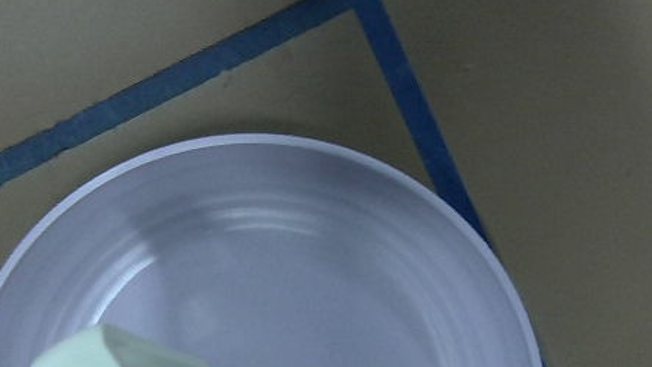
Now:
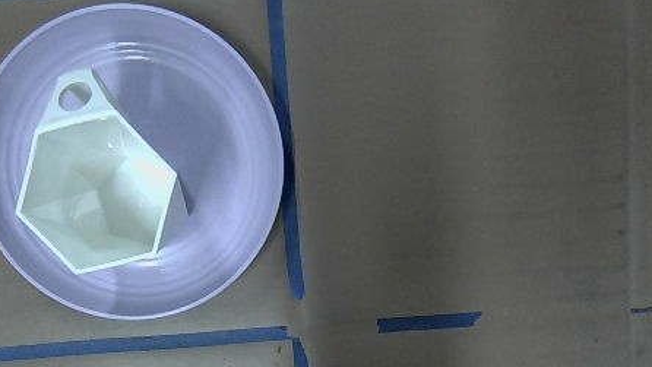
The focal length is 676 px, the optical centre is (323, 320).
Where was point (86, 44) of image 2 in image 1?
[94, 247]
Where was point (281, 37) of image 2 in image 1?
[418, 90]
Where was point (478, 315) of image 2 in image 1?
out of view
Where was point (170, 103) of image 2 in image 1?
[273, 283]
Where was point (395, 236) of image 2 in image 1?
out of view
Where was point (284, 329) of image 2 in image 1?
out of view
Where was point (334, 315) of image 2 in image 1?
out of view
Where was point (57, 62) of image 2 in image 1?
[57, 298]
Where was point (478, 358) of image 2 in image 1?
out of view
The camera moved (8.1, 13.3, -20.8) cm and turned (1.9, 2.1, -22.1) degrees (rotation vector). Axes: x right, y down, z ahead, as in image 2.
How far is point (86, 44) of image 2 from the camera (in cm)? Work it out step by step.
Match in image 1: (94, 247)
Lens distortion: small
Corrected for the turn = (94, 247) rotated by (-1.9, -2.1, 22.1) degrees = (108, 182)
Disparity in y = 182 - 44 = 138 px
Pixels from centre = 182 - 320 = -138 px
Depth = (focal length * move down - pixels from centre * move ahead) / disparity = (676 * 13.3 - (-138) * (-20.8)) / 138 = (8990.8 - 2870.4) / 138 = 6120.4 / 138 = 44.4 cm
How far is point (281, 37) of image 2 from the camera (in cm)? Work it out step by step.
Match in image 1: (418, 90)
Lens distortion: small
Corrected for the turn = (418, 90) rotated by (-1.9, -2.1, 22.1) degrees = (467, 163)
Disparity in x = 467 - 281 = 186 px
Pixels from centre = 467 - 323 = 144 px
Depth = (focal length * move right - pixels from centre * move ahead) / disparity = (676 * 8.1 - 144 * (-20.8)) / 186 = (5475.6 - (-2995.2)) / 186 = 8470.8 / 186 = 45.5 cm
